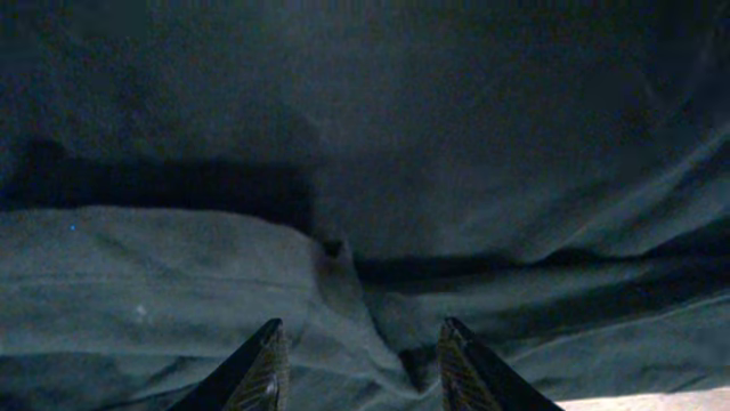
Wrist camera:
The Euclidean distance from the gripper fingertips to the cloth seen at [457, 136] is 8 centimetres.
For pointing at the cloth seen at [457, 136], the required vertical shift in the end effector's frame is up.
